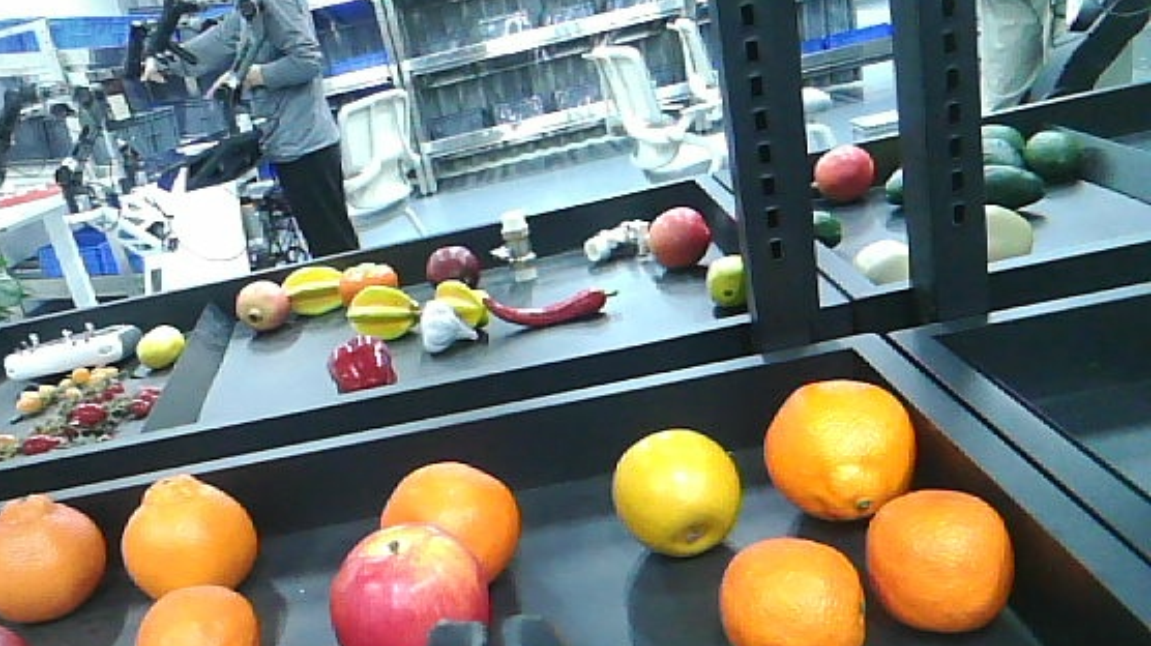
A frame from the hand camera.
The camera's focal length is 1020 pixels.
(1) To pick up the lemon at <675, 481>, how wide is it across?
Solution: 8.3cm.
(2) depth check: the lemon at <675, 481> vs the pale round fruit at <160, 346>, which is farther
Solution: The pale round fruit.
